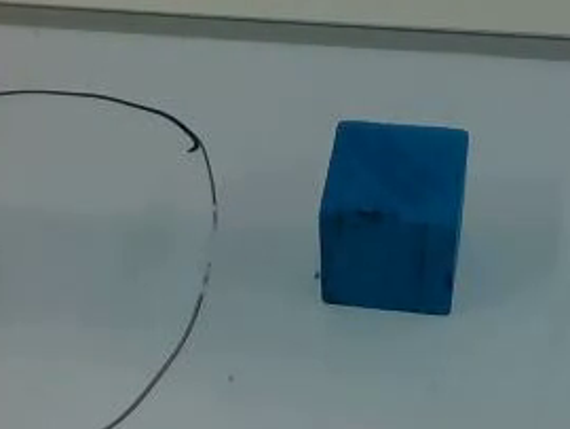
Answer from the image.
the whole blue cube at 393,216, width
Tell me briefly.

It's about 0.049 metres across.

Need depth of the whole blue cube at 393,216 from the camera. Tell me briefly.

The camera is 0.441 metres from the whole blue cube at 393,216.

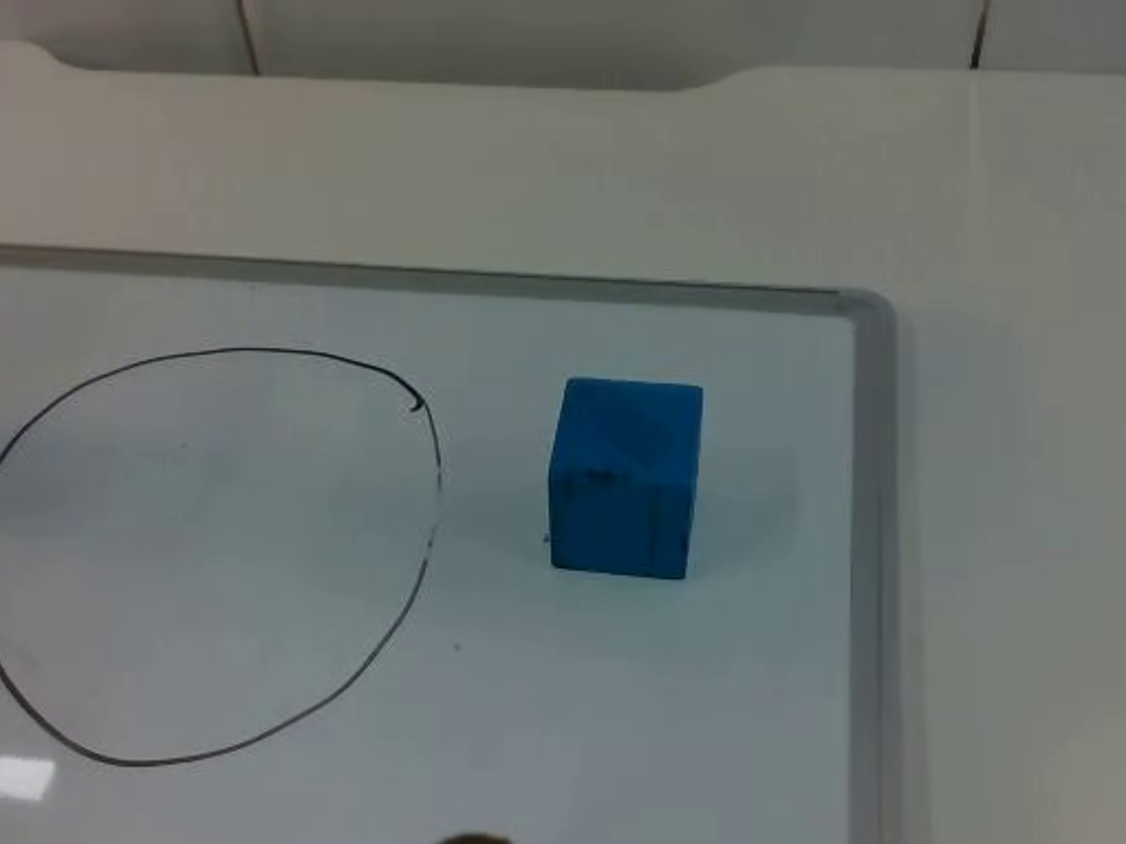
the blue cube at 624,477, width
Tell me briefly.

It's about 0.049 metres across.

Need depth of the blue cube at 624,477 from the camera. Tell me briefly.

The camera is 0.441 metres from the blue cube at 624,477.

